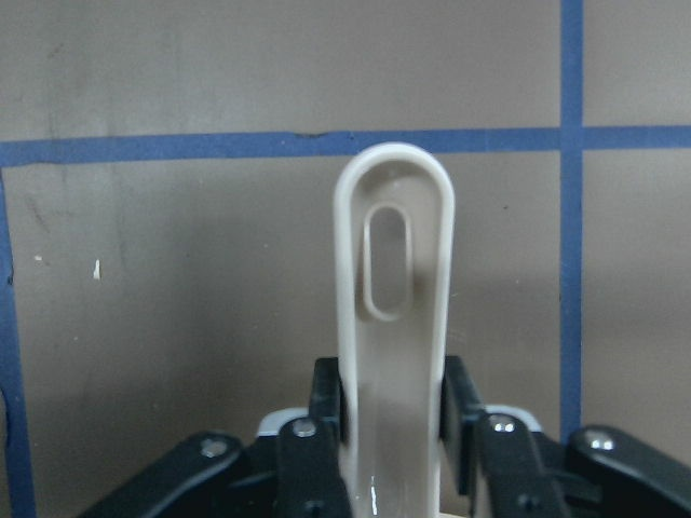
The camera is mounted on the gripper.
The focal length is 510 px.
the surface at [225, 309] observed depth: 21.0 centimeters
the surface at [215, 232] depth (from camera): 20.7 centimeters
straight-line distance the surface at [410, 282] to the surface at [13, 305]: 16.4 centimeters
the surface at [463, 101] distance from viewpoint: 21.0 centimeters
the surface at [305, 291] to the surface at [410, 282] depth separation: 5.9 centimeters
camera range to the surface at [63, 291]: 20.5 centimeters
